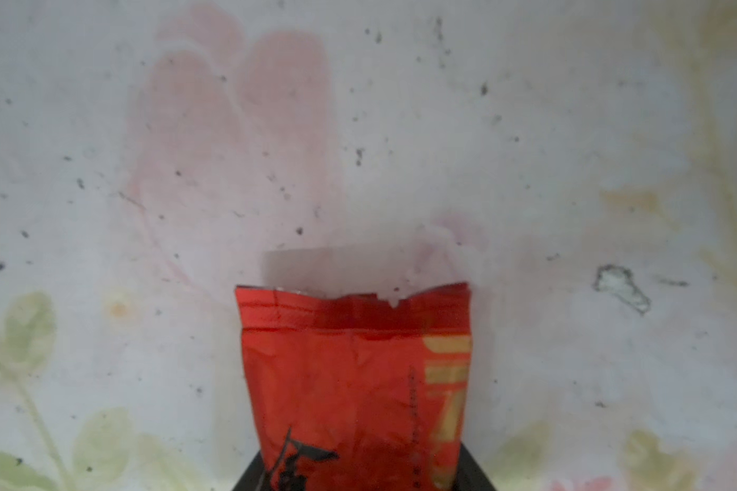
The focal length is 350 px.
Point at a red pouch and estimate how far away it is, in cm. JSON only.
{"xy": [354, 368], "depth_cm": 7.6}
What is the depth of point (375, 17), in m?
0.08
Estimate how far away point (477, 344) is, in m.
0.10
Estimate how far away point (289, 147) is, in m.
0.09
